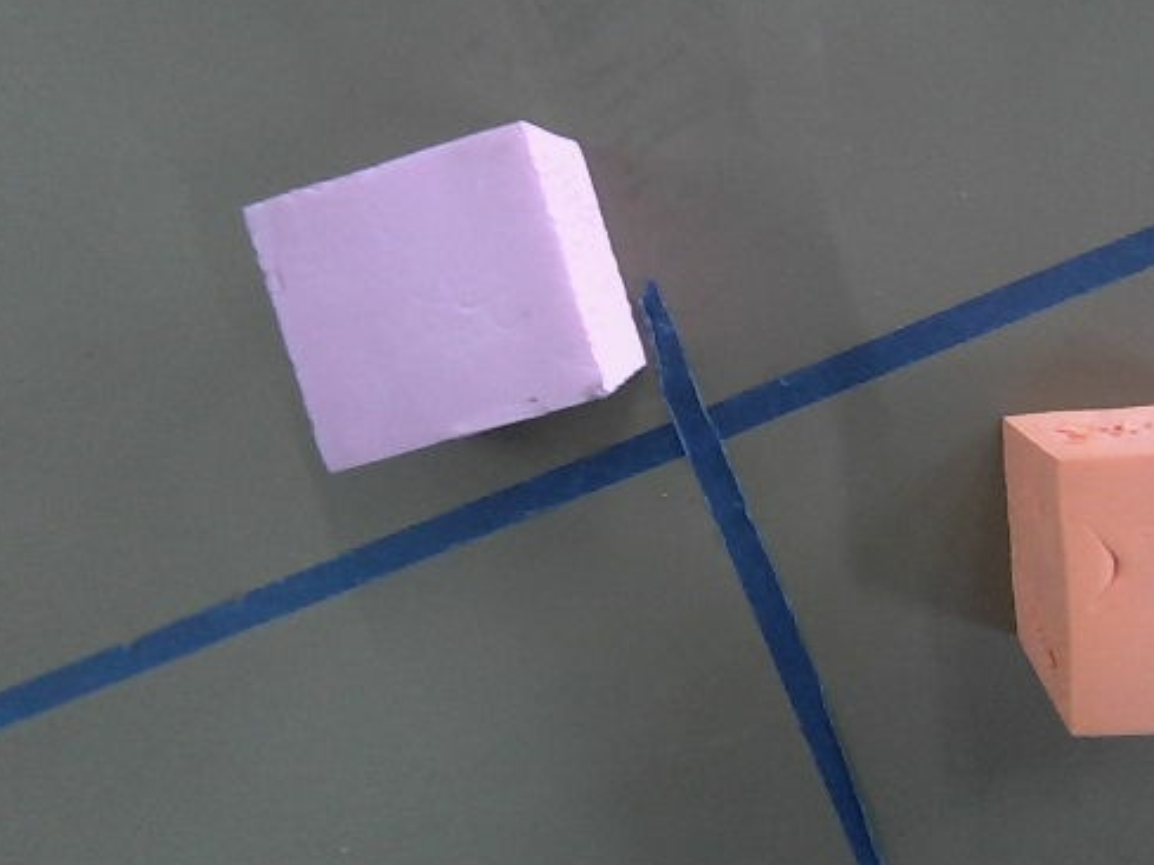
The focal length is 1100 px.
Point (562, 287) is 5.8 cm above the work surface.
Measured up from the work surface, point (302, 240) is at 5.8 cm.
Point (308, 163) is 0.0 cm above the work surface.
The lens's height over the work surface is 27.8 cm.
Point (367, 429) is 5.8 cm above the work surface.
